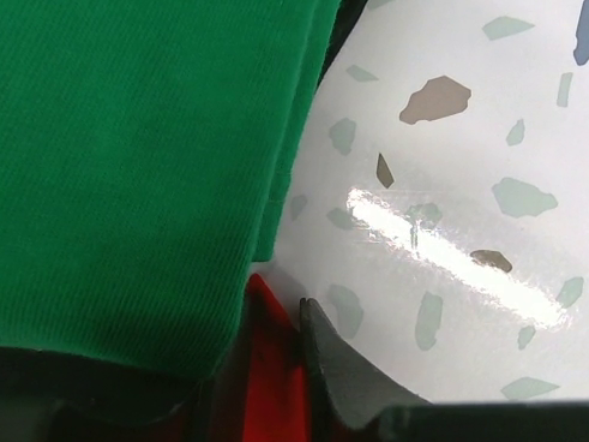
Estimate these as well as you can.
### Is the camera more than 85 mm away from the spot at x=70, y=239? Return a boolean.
False

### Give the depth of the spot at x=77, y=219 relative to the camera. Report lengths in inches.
Approx. 2.5 in.

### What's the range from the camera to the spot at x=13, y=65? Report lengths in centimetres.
Approx. 6.1 cm.

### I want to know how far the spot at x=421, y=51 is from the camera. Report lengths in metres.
Approx. 0.145 m.

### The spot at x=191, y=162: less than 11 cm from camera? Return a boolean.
True

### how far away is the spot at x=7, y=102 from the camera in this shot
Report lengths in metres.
Approx. 0.061 m.

